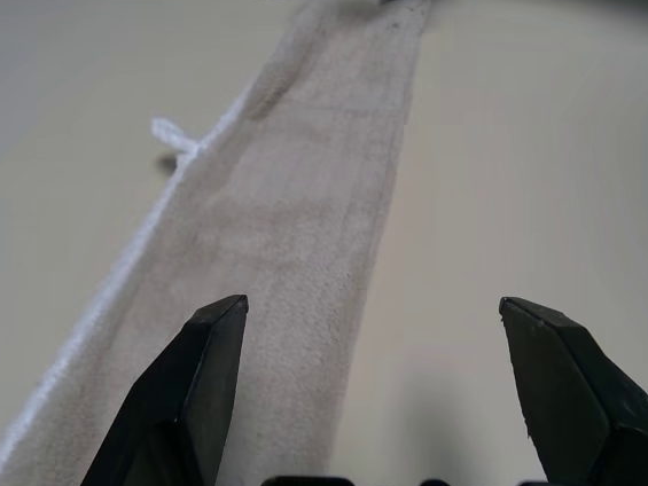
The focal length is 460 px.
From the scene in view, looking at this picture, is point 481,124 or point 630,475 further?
point 481,124

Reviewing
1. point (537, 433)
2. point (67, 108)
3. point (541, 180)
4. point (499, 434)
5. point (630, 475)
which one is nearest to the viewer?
point (630, 475)

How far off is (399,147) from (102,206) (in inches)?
7.50

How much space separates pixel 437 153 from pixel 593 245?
0.10m

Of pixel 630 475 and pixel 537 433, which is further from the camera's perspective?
pixel 537 433

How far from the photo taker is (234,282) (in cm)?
22.3

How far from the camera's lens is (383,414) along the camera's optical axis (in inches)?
7.23

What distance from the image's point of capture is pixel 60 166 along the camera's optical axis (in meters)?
0.32

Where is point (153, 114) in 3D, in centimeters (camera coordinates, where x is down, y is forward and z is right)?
(-9.9, 35.0, -13.1)

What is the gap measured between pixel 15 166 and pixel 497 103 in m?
0.34

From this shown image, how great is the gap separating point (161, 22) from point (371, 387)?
16.98 inches

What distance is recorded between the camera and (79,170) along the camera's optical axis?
31.4 cm

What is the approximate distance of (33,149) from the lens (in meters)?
0.34

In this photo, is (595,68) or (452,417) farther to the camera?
(595,68)

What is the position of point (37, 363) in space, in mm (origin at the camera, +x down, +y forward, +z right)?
(58, 216, -138)

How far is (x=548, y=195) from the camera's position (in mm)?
251

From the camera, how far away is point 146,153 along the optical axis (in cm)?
31.8

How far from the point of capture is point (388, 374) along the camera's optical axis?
0.19 metres

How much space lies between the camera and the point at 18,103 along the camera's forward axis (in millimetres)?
383

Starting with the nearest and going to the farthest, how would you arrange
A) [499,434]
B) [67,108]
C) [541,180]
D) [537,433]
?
1. [537,433]
2. [499,434]
3. [541,180]
4. [67,108]

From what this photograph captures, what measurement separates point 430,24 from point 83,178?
30.7 centimetres

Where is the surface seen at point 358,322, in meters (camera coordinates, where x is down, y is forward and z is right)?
(0.038, 0.212, 0.016)
